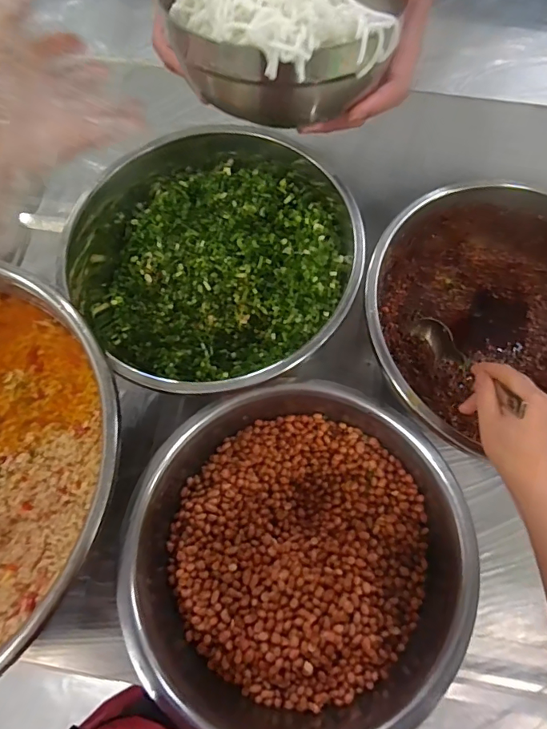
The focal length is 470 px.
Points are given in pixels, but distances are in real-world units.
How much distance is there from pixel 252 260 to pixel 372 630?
17.56 inches

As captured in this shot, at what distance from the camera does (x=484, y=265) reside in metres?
0.64

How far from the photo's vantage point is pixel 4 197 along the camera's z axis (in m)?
0.30

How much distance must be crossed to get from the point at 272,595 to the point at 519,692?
289 millimetres

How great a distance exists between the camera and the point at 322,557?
0.53 metres

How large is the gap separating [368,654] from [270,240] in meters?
0.48

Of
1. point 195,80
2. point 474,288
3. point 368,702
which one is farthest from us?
point 474,288

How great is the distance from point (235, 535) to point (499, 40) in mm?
647

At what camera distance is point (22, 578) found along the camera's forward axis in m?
0.46

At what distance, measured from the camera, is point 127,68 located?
0.54 m

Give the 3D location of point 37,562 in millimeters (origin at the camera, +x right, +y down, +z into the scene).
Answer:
(-220, 184, 462)

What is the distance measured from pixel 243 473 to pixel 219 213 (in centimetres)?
34.6

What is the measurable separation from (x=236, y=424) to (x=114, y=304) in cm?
23.1

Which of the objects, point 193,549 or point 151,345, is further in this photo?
point 151,345

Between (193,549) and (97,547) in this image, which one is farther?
(97,547)

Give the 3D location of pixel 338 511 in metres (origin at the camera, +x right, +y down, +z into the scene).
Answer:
(0.077, 0.172, 0.557)

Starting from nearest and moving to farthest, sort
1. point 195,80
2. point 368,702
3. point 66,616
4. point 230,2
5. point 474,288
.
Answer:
1. point 230,2
2. point 195,80
3. point 368,702
4. point 66,616
5. point 474,288

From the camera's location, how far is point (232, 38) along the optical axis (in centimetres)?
28.1

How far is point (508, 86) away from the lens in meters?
0.49

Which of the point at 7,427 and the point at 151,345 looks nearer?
the point at 7,427

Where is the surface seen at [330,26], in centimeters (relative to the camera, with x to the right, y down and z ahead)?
(3.6, -21.4, 27.9)

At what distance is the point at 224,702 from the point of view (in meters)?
0.50

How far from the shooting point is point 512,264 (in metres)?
0.64
